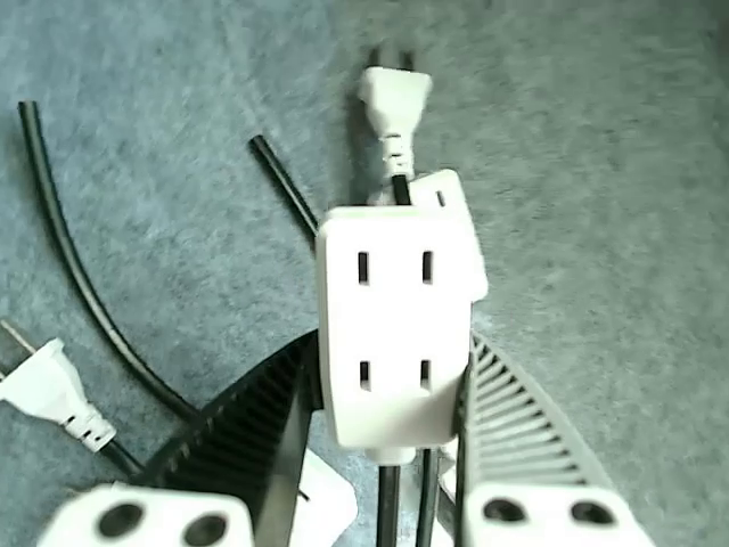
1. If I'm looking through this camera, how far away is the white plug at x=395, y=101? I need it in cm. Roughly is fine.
About 17 cm from the camera.
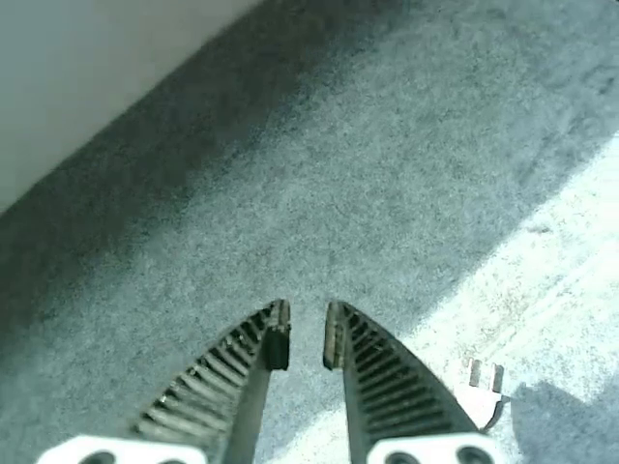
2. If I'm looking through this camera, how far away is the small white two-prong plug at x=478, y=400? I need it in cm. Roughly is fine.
About 24 cm from the camera.
